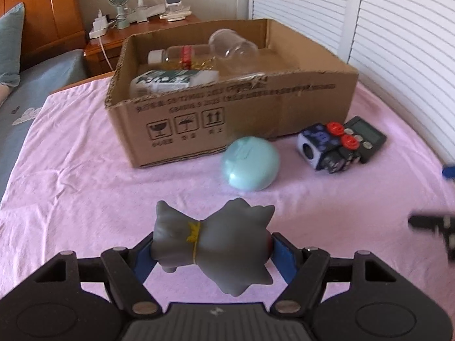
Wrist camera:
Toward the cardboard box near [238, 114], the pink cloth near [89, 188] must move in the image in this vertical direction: up.
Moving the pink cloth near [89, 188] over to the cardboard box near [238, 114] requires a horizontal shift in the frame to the right.
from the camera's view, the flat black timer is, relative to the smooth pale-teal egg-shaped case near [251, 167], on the right.
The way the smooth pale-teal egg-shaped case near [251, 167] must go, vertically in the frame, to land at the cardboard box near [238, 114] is up.
